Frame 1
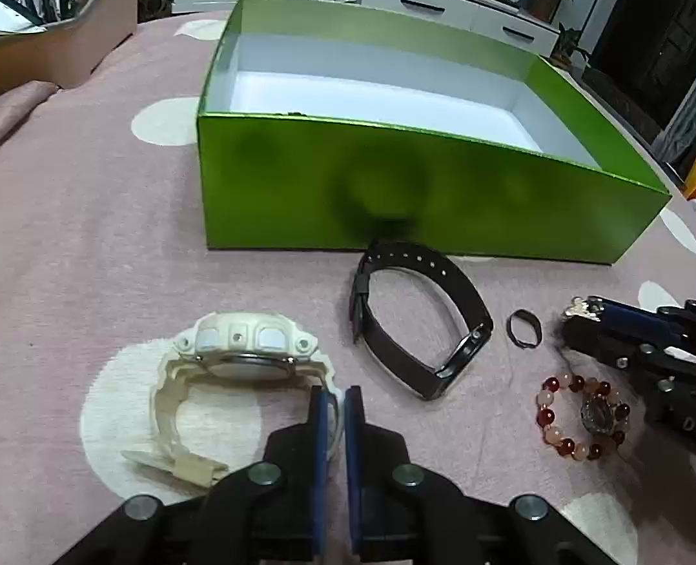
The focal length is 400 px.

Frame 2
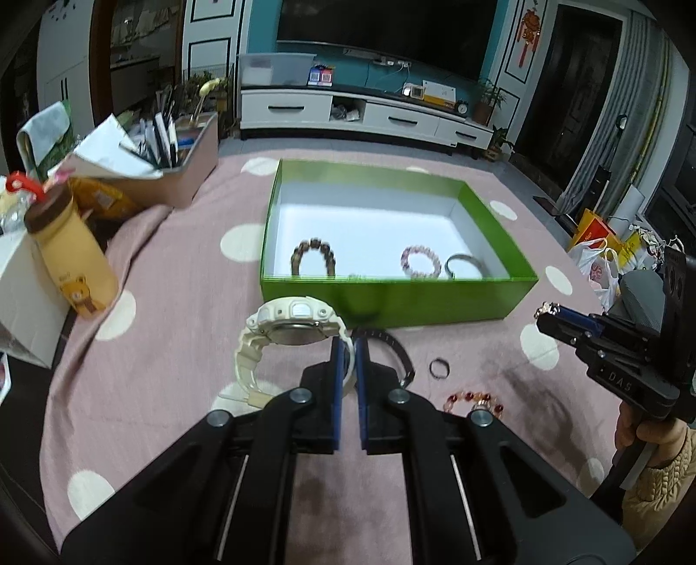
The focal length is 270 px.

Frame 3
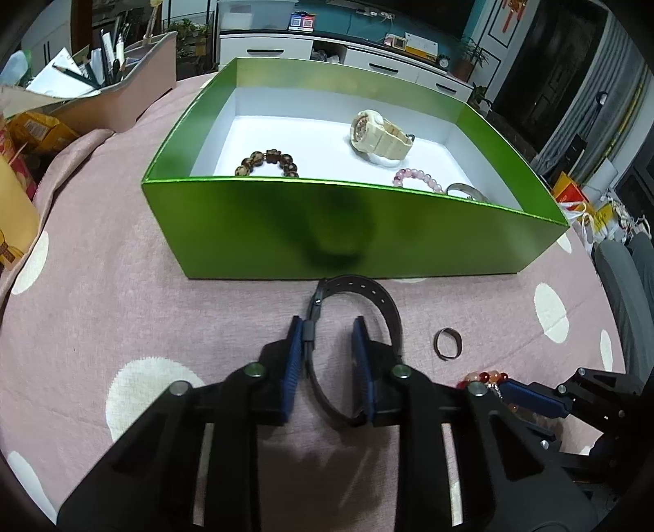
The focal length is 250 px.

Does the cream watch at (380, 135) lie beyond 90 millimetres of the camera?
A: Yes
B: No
A
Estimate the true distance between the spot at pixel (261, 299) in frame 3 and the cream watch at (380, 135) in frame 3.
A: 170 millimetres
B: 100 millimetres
A
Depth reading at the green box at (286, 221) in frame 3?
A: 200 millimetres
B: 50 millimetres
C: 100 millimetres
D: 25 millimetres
C
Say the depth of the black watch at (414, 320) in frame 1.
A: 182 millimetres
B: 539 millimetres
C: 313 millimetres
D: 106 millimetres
A
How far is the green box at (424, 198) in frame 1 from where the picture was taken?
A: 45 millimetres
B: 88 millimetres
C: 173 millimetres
C
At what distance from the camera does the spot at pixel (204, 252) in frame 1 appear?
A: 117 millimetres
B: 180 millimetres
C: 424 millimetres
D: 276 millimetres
B
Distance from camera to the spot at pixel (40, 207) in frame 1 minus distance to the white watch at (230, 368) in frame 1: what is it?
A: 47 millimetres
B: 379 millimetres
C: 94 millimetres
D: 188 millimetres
A
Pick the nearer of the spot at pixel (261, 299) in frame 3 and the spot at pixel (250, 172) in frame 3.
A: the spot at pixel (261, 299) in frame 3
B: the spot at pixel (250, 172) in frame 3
A
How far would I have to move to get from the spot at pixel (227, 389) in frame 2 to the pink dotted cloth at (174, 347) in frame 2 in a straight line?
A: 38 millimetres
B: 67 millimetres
B
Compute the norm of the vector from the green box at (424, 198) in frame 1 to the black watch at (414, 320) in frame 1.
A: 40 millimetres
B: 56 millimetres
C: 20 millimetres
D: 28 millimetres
B
